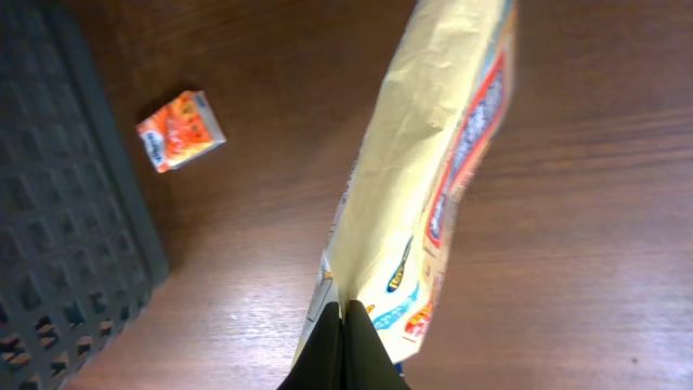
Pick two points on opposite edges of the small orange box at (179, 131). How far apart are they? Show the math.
True span: about 5.5 cm
Opposite edges: (165, 105), (193, 157)
Span in pixels = sqrt((193 - 165)^2 + (157 - 105)^2) = 59 px
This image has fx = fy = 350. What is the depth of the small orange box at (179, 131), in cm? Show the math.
Distance from the camera = focal length * true span / span in pixels = 350 * 5.5 / 59 = 32.6 cm
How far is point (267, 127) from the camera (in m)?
0.327
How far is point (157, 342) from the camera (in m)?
0.460
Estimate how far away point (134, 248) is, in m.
0.362
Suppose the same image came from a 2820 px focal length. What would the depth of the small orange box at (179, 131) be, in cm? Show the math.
Distance from the camera = focal length * true span / span in pixels = 2820 * 5.5 / 59 = 262.9 cm
